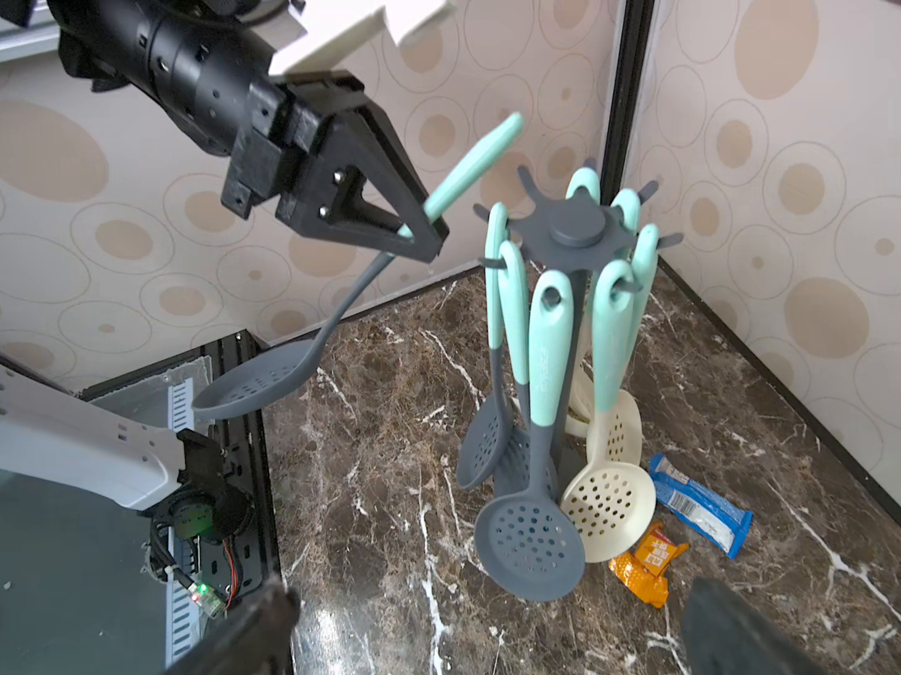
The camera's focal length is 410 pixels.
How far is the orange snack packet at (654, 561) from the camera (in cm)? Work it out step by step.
Physical span ≈ 7.0 cm
Edges: (631, 590), (672, 541)
Span in pixels = √((672 - 631)² + (590 - 541)²) = 64 px
Depth = focal length × physical span / span in pixels = 410 × 7.0 / 64 = 44.8 cm
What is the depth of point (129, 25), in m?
0.192
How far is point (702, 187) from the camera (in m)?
0.643
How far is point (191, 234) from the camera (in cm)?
57.9
